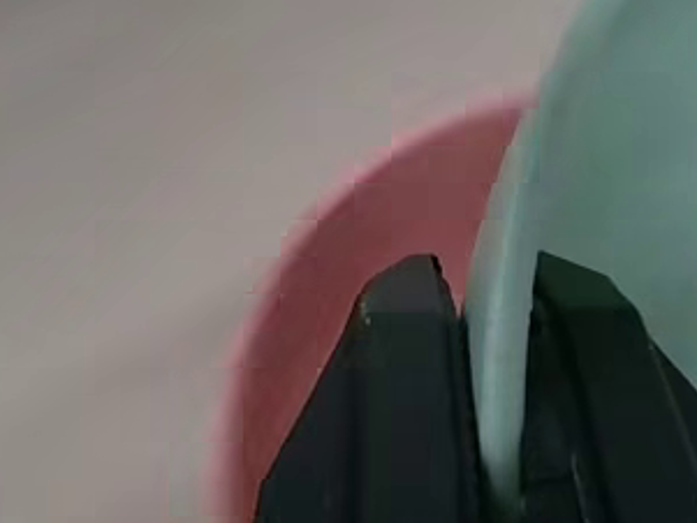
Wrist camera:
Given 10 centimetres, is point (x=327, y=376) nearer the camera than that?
Yes.

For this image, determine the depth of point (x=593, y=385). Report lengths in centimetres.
6.7 centimetres.

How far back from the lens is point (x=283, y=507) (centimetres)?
6.3 centimetres.

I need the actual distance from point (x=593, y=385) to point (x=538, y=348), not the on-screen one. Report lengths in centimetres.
0.7 centimetres.

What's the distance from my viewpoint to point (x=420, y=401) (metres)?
0.066 metres.

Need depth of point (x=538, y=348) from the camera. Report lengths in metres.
0.073 metres.

